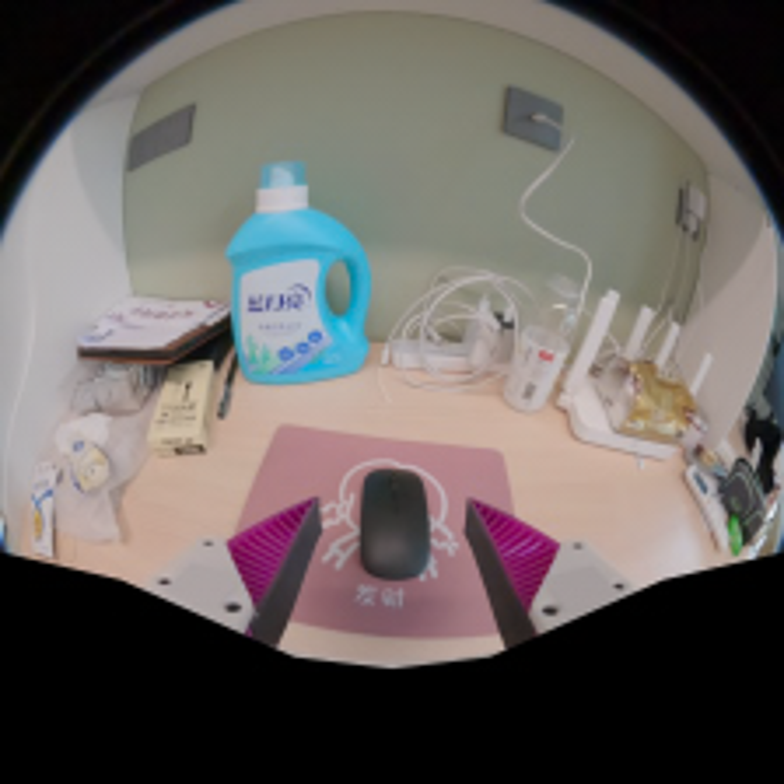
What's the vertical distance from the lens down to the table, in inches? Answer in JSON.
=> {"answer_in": 10.2}
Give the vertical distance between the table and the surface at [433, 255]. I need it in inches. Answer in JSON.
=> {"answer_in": 6.1}
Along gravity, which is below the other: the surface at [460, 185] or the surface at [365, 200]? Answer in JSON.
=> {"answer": "surface at [365, 200]"}
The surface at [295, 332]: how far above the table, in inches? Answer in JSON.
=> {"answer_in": 3.1}
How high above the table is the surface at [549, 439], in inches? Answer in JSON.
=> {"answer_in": 0.0}
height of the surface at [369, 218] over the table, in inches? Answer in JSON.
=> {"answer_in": 7.8}
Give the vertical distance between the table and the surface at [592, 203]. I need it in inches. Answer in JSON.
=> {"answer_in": 11.9}
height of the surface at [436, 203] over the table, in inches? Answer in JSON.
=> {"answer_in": 9.1}
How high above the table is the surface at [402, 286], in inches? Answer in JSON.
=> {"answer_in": 4.0}
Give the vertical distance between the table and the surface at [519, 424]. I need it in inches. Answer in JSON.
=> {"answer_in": 0.0}
